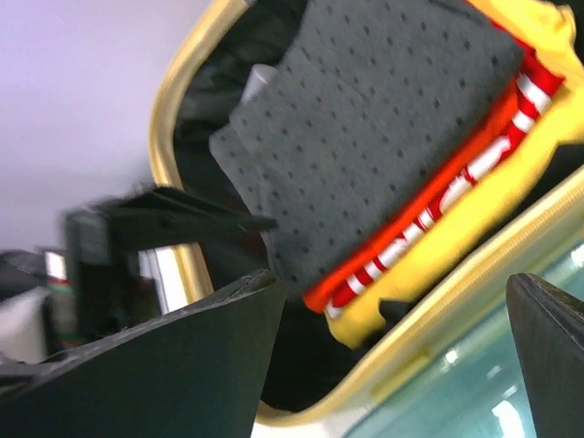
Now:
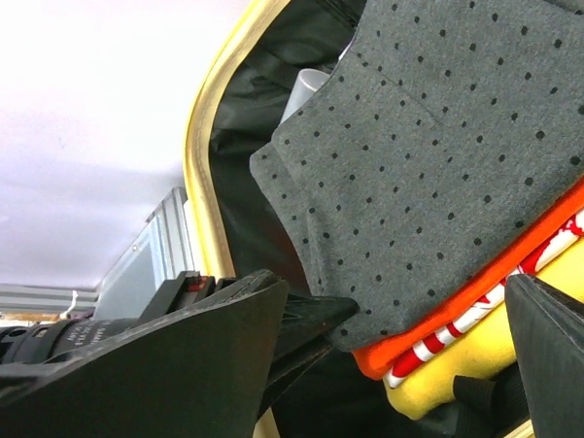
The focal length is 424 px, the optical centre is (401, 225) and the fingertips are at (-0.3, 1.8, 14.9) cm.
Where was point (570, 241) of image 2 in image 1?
[466, 187]
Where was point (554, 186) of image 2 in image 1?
[446, 142]
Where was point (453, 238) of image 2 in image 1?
[376, 187]
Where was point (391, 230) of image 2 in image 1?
[330, 186]
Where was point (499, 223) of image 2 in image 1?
[408, 173]
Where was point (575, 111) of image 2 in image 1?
[458, 85]
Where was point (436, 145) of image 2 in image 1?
[365, 117]
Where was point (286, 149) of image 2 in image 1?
[243, 128]
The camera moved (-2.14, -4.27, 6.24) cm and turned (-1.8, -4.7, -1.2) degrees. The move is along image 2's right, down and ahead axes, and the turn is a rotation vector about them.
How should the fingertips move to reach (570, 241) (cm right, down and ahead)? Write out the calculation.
Match in image 1: (466, 187)
Lens distortion: small
Corrected for the turn = (466, 187) rotated by (1.8, 4.7, 1.2) degrees = (503, 175)
Shift in x = 503 - 570 = -67 px
Pixels from centre = 503 - 401 = 102 px
Depth = (focal length * move right - pixels from centre * move ahead) / shift = (424 * (-2.14) - 102 * 6.24) / (-67) = (-907.36 - 636.48) / (-67) = -1543.84 / (-67) = 23.0 cm
Right of the camera = (x - centre x) * depth / focal length = (570 - 401) * 23.0 / 424 = 9.2 cm
Down from the camera = (y - centre y) * depth / focal length = (241 - 225) * 23.0 / 424 = 0.9 cm
From the fingertips = (right, down, depth) - fingertips = (9.2, 0.9, 23.0) - (-0.3, 1.8, 14.9) = (9.5, -0.9, 8.1) cm
Would closing now pinch that exact spot? no
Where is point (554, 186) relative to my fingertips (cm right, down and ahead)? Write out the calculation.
Match in image 1: (446, 142)
Lens distortion: small
Corrected for the turn = (446, 142) rotated by (1.8, 4.7, 1.2) degrees = (484, 128)
Shift in x = 484 - 554 = -70 px
Pixels from centre = 484 - 401 = 83 px
Depth = (focal length * move right - pixels from centre * move ahead) / shift = (424 * (-2.14) - 83 * 6.24) / (-70) = (-907.36 - 517.92) / (-70) = -1425.28 / (-70) = 20.4 cm
Right of the camera = (x - centre x) * depth / focal length = (554 - 401) * 20.4 / 424 = 7.4 cm
Down from the camera = (y - centre y) * depth / focal length = (186 - 225) * 20.4 / 424 = -1.9 cm
From the fingertips = (right, down, depth) - fingertips = (7.4, -1.9, 20.4) - (-0.3, 1.8, 14.9) = (7.7, -3.7, 5.5) cm
Would closing now pinch that exact spot? no
